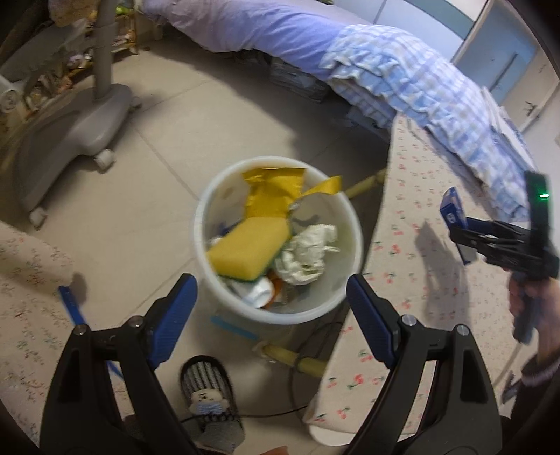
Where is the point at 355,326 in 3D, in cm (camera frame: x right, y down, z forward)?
(8.3, 10.4, 18.3)

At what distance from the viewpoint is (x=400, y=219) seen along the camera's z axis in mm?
250

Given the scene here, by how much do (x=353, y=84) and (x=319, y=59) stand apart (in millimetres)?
150

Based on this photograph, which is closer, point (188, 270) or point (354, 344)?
point (354, 344)

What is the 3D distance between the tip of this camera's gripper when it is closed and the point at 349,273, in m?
0.122

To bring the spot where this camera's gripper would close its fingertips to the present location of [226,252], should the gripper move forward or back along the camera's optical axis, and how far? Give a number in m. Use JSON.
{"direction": "forward", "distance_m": 0.077}

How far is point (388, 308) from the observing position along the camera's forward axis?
0.256 feet

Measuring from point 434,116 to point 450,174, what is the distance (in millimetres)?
134

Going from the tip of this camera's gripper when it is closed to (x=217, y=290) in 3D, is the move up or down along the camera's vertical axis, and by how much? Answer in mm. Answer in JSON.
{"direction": "down", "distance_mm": 25}

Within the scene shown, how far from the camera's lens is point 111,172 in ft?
1.680

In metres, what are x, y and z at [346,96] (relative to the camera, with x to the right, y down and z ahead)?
(0.211, -0.352, 0.512)

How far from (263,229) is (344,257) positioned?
0.101m

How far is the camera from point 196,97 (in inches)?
27.94

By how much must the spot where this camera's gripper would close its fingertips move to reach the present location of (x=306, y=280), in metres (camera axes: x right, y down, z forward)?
(0.040, 0.033, 0.106)

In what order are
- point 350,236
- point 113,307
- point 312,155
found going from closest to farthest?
point 350,236
point 113,307
point 312,155

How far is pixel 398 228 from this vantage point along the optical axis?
0.243 metres

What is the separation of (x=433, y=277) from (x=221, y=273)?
27.1 cm

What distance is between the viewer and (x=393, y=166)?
292mm

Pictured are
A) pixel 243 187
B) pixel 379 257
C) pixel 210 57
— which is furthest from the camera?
pixel 210 57

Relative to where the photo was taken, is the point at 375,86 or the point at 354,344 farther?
the point at 375,86

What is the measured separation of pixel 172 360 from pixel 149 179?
18.53 inches

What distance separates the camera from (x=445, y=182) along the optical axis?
1.067 ft

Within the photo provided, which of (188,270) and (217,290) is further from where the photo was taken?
(188,270)

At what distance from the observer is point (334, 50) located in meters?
0.408

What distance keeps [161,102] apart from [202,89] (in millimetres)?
177

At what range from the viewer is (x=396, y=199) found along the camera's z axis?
0.263 metres

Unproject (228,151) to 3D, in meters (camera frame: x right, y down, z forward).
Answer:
(-0.131, -0.209, 0.622)
